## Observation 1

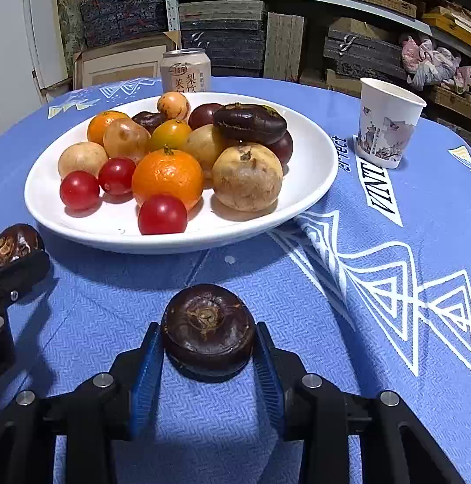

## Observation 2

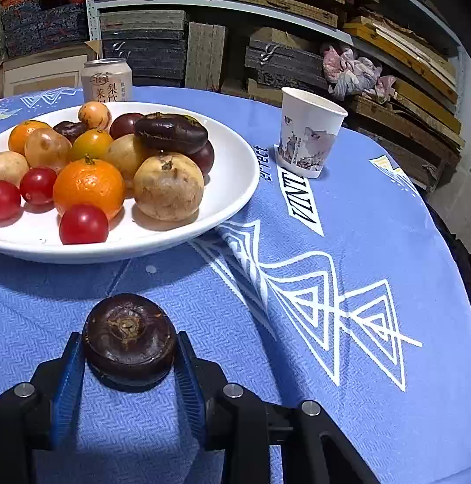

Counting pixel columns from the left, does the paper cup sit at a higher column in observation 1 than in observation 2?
Yes.
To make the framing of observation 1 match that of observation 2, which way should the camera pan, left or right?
Right.
